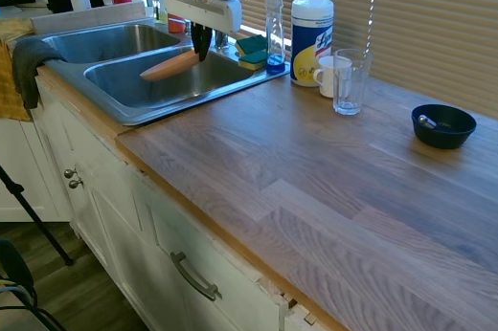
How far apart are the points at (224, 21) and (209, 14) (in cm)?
4.2
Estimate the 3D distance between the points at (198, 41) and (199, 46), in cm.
1.2
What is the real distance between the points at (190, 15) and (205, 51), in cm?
9.1
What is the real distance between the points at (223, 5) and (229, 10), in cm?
1.9
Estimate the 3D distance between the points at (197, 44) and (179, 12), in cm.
8.2
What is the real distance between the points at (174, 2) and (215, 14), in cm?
11.6
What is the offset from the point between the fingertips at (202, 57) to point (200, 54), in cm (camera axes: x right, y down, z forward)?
-0.1, -0.6, -1.7
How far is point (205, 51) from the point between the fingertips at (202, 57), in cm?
2.4
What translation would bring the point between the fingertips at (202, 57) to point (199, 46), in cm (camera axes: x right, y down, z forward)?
-0.1, -2.2, -2.8
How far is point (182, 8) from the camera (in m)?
0.883
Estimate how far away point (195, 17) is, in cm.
87.8
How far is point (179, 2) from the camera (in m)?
0.879
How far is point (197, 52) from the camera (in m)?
0.935
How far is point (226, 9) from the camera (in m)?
0.828
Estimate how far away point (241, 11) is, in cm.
85.0
